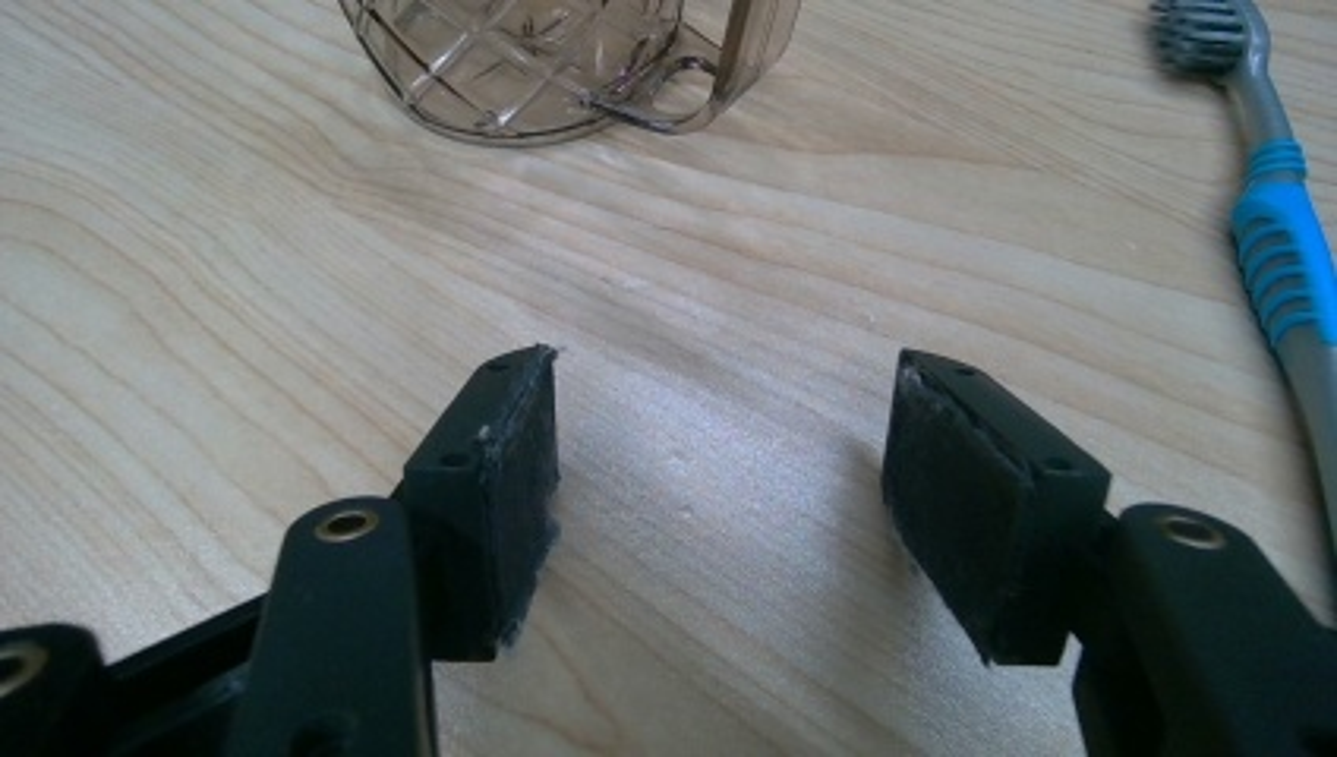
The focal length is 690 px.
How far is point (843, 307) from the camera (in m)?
0.124
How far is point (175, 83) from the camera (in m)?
0.153
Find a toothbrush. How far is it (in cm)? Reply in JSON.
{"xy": [1212, 42], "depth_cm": 14.9}
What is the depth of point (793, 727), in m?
0.090
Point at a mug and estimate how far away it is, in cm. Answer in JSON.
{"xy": [512, 70], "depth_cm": 12.7}
